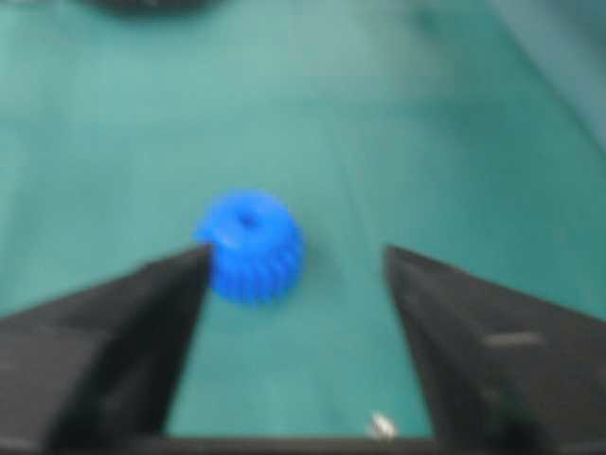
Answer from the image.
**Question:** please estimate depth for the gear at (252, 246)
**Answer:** 35.7 cm.

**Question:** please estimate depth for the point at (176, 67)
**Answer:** 56.4 cm.

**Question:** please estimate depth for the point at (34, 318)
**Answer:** 9.8 cm.

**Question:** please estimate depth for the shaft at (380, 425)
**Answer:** 32.8 cm.

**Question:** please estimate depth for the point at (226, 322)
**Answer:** 37.0 cm.

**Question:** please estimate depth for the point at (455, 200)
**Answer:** 45.6 cm.

